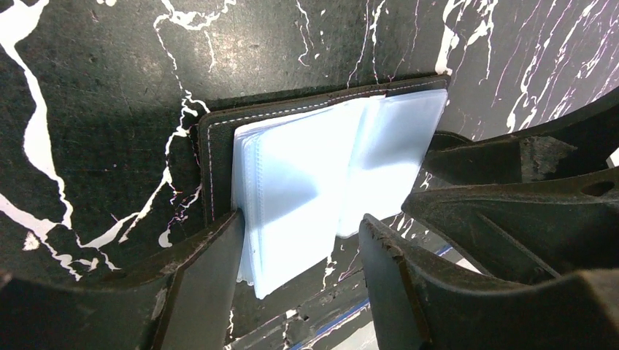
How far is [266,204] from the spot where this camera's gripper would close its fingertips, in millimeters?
16

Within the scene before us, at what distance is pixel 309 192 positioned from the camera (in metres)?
0.160

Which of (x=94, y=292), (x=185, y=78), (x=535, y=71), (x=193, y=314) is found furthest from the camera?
(x=535, y=71)

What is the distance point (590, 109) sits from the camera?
0.531 ft

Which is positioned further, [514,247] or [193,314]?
[514,247]

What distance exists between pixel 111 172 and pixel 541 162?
8.37 inches

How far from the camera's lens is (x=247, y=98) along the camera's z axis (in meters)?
0.124

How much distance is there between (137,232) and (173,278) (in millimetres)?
68

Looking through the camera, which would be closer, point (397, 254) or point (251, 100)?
point (397, 254)

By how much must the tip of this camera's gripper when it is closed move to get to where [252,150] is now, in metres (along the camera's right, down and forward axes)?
(-0.018, -0.029, -0.023)

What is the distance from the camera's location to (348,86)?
0.501ft

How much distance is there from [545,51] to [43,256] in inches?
14.16

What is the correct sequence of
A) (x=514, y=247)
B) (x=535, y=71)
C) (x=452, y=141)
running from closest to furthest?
(x=514, y=247)
(x=452, y=141)
(x=535, y=71)

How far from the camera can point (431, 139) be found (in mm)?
207

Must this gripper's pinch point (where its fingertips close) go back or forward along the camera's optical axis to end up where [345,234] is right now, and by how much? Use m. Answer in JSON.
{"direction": "forward", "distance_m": 0.063}

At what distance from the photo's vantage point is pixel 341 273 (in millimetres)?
258

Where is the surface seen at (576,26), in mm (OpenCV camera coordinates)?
(237, -132, 271)

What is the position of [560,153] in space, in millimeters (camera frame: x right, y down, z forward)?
(140, -13, 170)

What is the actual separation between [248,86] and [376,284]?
0.087m

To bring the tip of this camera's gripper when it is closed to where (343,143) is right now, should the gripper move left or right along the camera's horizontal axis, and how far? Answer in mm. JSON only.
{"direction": "right", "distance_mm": 22}

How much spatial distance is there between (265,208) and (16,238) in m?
0.089

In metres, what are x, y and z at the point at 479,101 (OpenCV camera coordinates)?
(0.135, -0.059, 0.240)

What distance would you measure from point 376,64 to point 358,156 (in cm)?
4.9

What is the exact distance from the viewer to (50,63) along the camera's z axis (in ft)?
0.276

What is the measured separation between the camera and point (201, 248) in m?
0.094

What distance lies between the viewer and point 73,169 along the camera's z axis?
3.98 inches

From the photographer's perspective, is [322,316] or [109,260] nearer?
[109,260]
